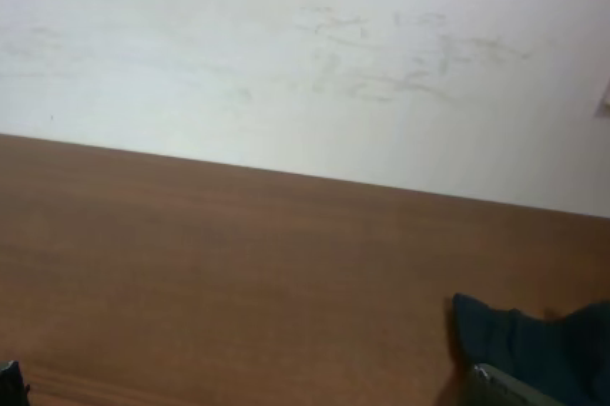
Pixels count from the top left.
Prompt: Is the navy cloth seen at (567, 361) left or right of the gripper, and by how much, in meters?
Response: 0.240 m right, approximately.

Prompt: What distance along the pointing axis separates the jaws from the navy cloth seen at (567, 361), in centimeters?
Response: Estimated 19.4 cm.

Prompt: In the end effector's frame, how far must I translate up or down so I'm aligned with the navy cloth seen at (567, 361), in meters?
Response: Move the gripper 0.167 m down.

